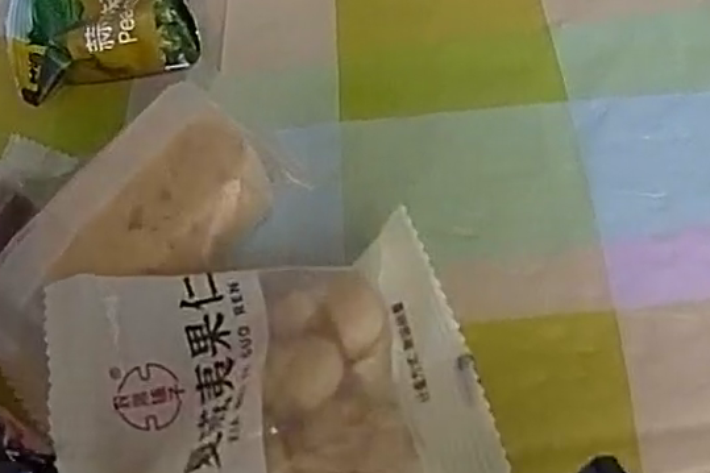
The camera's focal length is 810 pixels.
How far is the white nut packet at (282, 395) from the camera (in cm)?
14.8
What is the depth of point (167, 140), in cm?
17.8
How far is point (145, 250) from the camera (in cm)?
16.8
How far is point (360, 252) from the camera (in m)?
0.18
